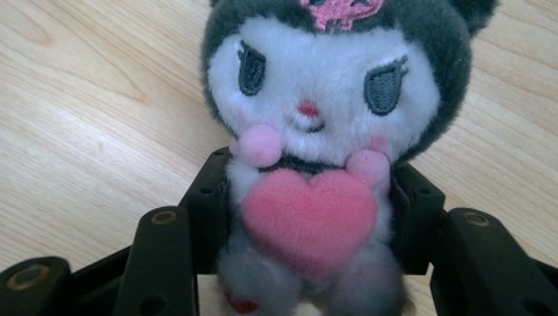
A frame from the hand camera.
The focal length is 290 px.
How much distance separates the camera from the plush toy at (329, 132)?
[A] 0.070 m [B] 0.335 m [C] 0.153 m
[A] 0.070 m
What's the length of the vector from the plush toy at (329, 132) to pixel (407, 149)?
0.021 m
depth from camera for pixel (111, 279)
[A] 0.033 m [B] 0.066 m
[B] 0.066 m
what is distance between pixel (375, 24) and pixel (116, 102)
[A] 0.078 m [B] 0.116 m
[B] 0.116 m
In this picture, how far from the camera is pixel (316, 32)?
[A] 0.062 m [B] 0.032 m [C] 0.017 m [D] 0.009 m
[A] 0.062 m
